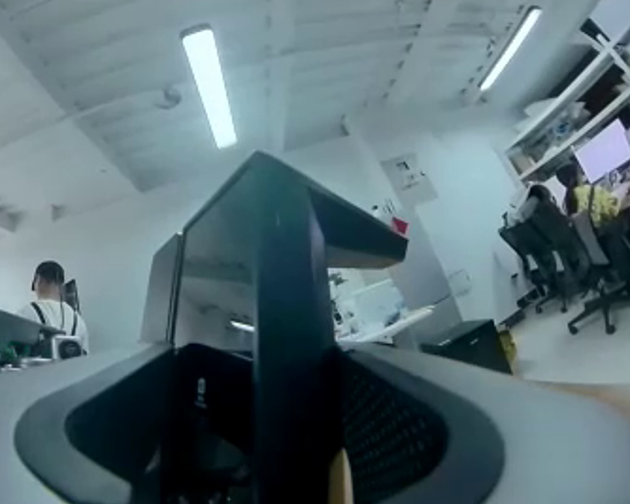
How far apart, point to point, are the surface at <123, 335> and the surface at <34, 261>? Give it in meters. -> 1.460 meters.
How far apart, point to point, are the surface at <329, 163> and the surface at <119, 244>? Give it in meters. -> 2.471 meters.
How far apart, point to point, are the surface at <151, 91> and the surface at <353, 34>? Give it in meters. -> 1.719 meters.
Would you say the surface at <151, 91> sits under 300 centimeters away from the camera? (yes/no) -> Yes.
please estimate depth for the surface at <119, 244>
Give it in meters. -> 2.541 meters.
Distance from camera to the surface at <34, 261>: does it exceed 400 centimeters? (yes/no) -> No.
